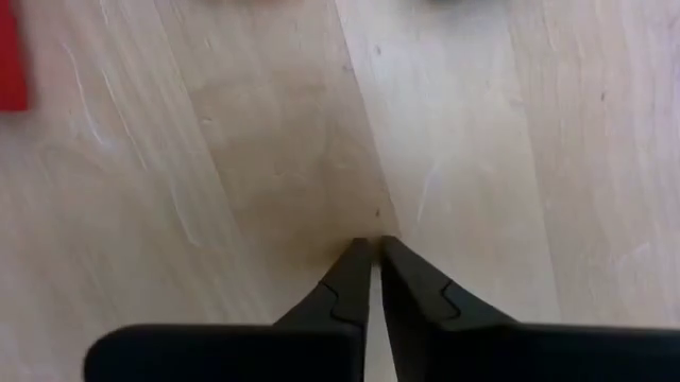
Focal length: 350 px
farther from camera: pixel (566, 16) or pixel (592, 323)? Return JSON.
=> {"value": "pixel (592, 323)"}
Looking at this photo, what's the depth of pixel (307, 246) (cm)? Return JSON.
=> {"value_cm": 11.0}
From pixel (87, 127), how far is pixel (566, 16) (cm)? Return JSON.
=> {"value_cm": 14.5}
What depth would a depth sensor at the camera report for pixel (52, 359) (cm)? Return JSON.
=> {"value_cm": 11.3}
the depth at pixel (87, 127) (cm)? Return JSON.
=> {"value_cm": 9.9}
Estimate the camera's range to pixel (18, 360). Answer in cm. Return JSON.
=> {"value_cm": 11.3}
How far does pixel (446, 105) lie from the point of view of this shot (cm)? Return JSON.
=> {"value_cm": 10.3}
